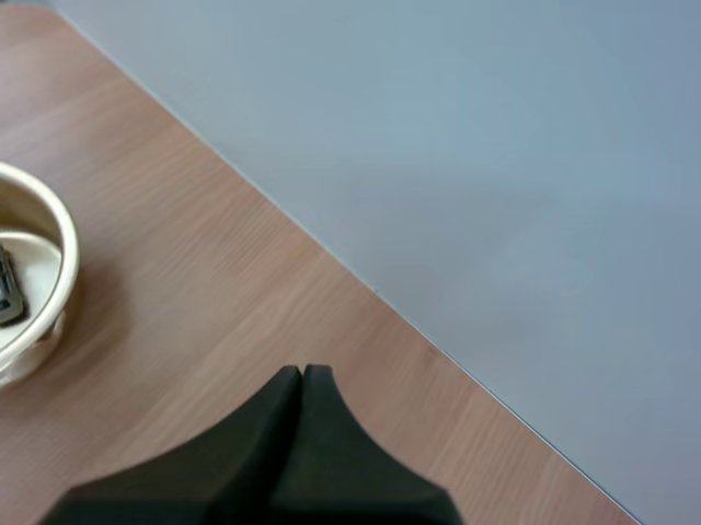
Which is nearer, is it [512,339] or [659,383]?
[659,383]

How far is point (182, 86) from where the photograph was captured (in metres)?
0.374

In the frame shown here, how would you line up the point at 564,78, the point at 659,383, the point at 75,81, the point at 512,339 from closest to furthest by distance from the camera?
the point at 564,78
the point at 659,383
the point at 512,339
the point at 75,81

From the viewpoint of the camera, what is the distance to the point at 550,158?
180mm

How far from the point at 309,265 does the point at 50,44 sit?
1.126ft

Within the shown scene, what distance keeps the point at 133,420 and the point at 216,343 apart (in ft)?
0.257

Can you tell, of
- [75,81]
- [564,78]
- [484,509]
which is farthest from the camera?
[75,81]

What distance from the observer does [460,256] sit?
0.881 ft

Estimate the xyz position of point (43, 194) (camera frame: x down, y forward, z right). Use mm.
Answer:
(-49, 282, -208)

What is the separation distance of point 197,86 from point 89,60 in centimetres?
16.0

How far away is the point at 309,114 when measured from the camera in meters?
0.276

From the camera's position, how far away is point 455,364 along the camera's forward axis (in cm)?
37.4

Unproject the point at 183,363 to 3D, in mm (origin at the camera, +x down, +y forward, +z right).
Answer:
(75, 328, -132)

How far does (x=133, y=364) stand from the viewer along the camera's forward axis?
12.60 inches

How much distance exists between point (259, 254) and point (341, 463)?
32.6 cm

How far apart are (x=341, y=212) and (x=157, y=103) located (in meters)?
0.236

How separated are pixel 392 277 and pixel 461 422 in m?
0.136

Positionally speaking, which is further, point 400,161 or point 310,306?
point 310,306

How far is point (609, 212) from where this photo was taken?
17.9 cm

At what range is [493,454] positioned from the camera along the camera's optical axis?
1.149 ft

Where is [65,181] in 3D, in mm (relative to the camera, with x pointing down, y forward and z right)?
(-75, 366, -251)

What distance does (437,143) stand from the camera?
0.218 m

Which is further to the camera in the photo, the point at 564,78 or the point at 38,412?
the point at 38,412
